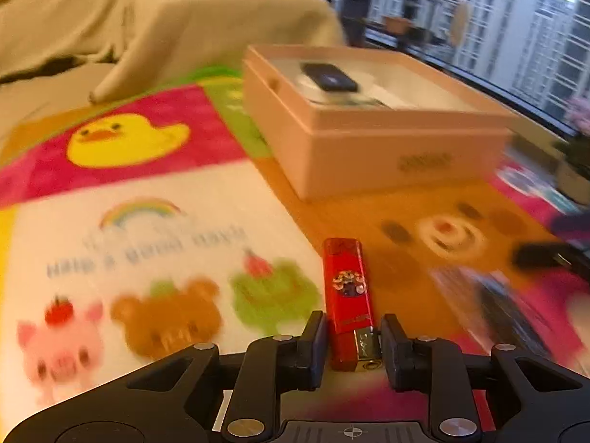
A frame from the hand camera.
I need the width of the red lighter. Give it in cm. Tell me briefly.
1.9 cm or so.
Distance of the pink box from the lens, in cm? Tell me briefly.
26.1 cm or so.
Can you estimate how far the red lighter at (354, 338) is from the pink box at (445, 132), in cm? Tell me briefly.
Around 18.6 cm, point to point.
